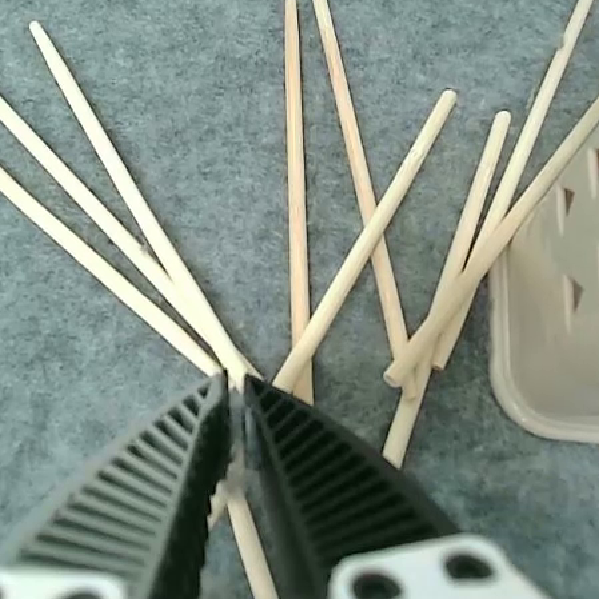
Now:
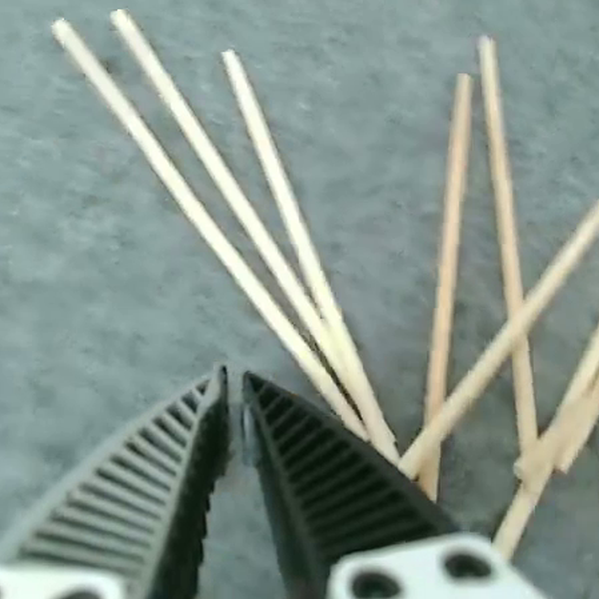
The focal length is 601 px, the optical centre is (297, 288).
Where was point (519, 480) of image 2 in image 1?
[399, 389]
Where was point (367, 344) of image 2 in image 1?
[224, 291]
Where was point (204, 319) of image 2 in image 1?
[46, 304]
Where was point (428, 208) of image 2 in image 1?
[270, 139]
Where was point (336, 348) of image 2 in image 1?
[188, 302]
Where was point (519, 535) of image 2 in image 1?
[407, 442]
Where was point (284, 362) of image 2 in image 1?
[138, 329]
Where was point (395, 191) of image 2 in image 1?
[232, 129]
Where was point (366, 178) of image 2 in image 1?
[199, 122]
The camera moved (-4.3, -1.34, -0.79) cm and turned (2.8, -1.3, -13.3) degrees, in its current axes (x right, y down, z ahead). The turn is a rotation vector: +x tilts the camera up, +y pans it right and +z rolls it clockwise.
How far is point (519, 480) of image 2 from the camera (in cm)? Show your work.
Same point in image 1: (399, 389)
Lens distortion: small
Without the rotation = (399, 389) rotated by (-2.8, 1.3, 13.3) degrees = (384, 442)
Shift in x = 384 - 519 = -135 px
Pixels from centre = 384 - 297 = 87 px
Depth = (focal length · move right - pixels from centre · move ahead) / shift = (601 · (-4.3) - 87 · (-0.79)) / (-135) = (-2584.3 - (-68.73)) / (-135) = -2515.57 / (-135) = 18.6 cm
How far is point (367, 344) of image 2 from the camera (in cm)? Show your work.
Same point in image 1: (224, 291)
Lens distortion: small
Without the rotation = (224, 291) rotated by (-2.8, 1.3, 13.3) degrees = (236, 305)
Shift in x = 236 - 367 = -131 px
Pixels from centre = 236 - 297 = -61 px
Depth = (focal length · move right - pixels from centre · move ahead) / shift = (601 · (-4.3) - (-61) · (-0.79)) / (-131) = (-2584.3 - 48.19) / (-131) = -2632.49 / (-131) = 20.1 cm
